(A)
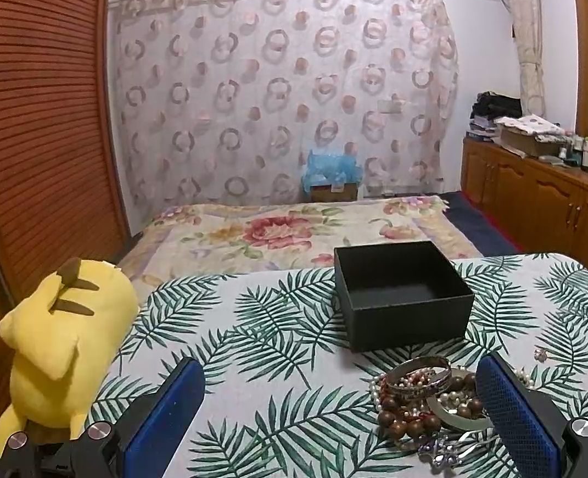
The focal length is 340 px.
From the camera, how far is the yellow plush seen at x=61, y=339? 46 cm
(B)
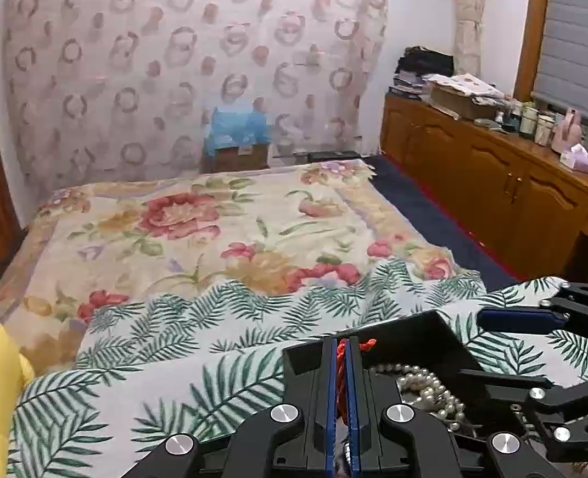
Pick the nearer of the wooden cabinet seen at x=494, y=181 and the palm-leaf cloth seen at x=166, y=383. the palm-leaf cloth
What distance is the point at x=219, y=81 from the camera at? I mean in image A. 198 cm
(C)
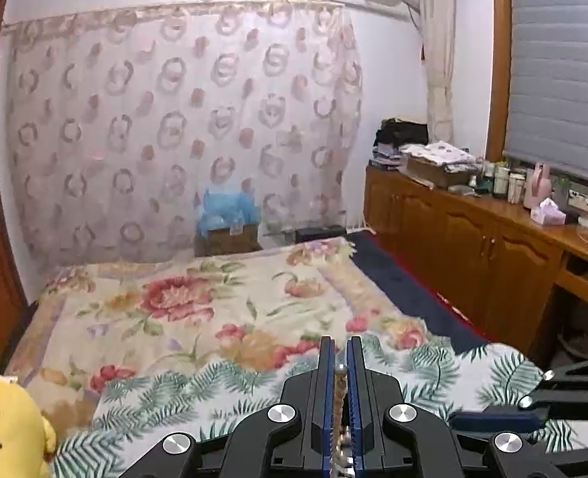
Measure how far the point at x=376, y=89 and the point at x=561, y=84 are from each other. 126 cm
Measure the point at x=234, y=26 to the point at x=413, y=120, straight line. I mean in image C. 143 cm
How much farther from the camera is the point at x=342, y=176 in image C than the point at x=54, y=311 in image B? 167 cm
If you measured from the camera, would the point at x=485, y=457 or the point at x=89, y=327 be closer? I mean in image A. the point at x=485, y=457
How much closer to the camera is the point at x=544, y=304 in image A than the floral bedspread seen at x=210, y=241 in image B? 59 cm
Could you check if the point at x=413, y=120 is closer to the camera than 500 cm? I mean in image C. yes
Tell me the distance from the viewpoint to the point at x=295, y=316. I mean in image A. 39 cm
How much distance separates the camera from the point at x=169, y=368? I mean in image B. 26 cm
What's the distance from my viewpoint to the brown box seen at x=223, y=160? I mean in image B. 177 cm
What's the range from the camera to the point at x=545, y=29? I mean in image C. 124 cm
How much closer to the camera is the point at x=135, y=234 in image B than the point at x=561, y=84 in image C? 30 cm
